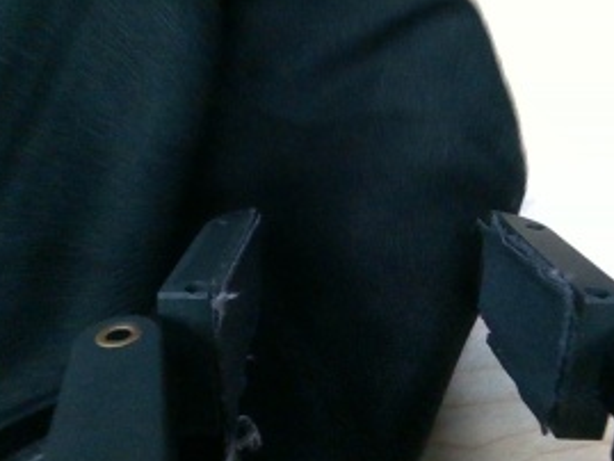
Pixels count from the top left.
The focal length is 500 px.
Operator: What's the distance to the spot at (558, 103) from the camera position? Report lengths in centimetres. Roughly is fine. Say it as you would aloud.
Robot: Eighteen centimetres.
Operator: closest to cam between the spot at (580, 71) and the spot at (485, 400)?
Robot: The spot at (485, 400).
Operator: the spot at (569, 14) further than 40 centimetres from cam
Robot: No.
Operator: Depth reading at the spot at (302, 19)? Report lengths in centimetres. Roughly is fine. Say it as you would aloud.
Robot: Sixteen centimetres.
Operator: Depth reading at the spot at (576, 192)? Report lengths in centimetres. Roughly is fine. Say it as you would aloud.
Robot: Seventeen centimetres.
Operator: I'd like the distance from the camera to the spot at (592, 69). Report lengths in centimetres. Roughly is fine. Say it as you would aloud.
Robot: Nineteen centimetres.
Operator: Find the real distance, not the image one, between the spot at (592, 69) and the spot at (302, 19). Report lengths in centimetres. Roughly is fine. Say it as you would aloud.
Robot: Eleven centimetres.
